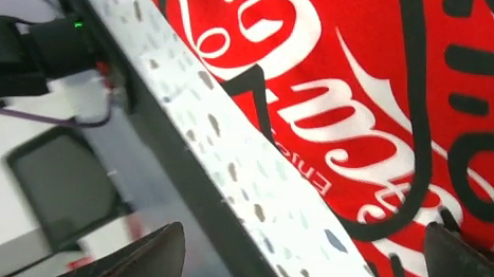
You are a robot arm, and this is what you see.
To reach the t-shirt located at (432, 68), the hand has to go right.
